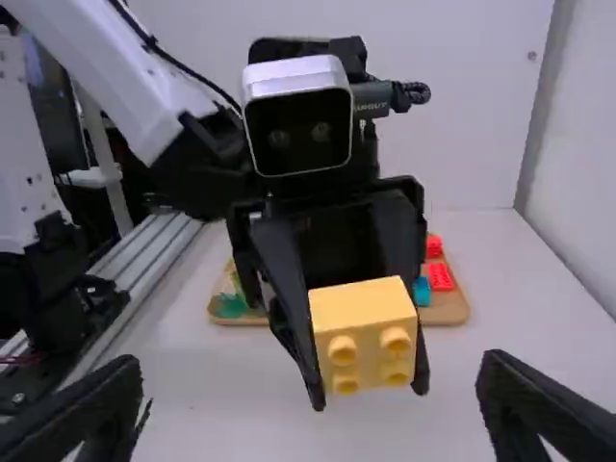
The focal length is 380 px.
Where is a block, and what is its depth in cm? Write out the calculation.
Location: (364, 321)
Edges: (358, 282), (375, 387)
Apparent size = √((375 - 358)² + (387 - 282)²) = 106 px
Actual size ≈ 3.5 cm
Depth = focal length · actual size / apparent size = 380 · 3.5 / 106 = 12.5 cm
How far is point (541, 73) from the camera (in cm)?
71.1
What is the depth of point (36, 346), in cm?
42.6
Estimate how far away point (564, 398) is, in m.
0.066
